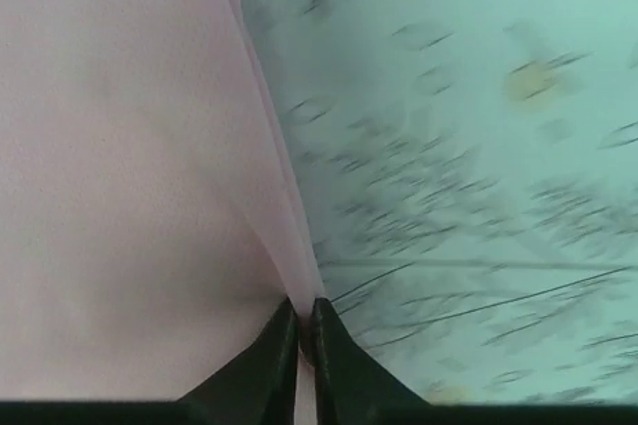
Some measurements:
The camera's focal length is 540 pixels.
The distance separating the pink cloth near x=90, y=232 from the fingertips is 63 millimeters.
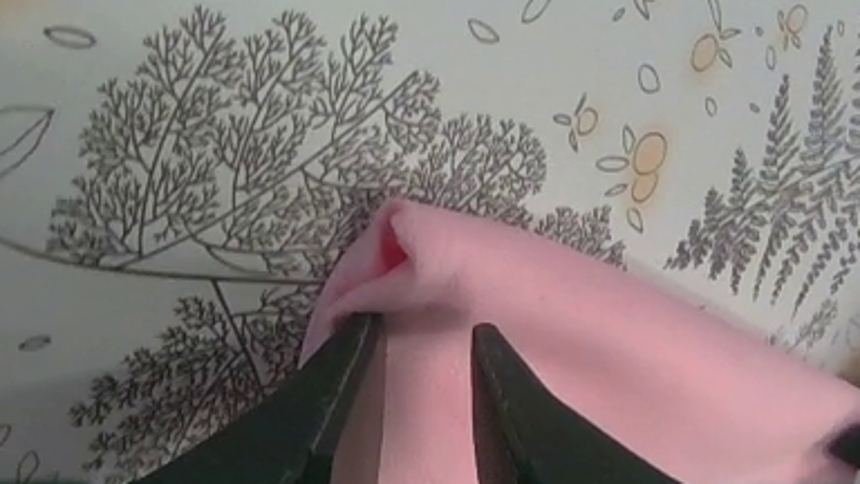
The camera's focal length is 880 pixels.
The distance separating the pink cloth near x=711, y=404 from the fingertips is 101 millimeters.
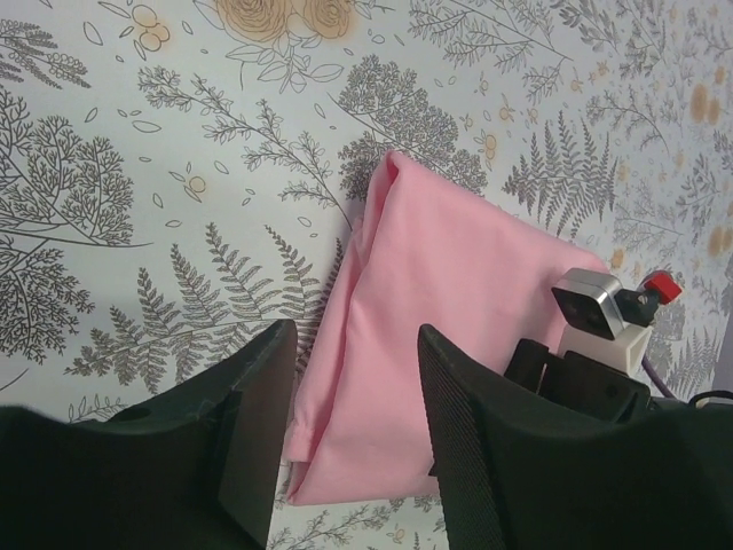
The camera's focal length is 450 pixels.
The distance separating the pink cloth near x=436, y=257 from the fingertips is 130 millimeters.
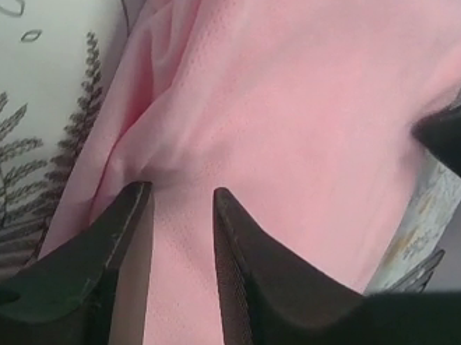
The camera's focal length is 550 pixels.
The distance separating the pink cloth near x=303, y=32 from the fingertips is 59 millimeters.
